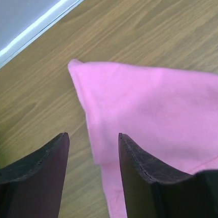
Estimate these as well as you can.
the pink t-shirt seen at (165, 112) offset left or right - right: 7 centimetres
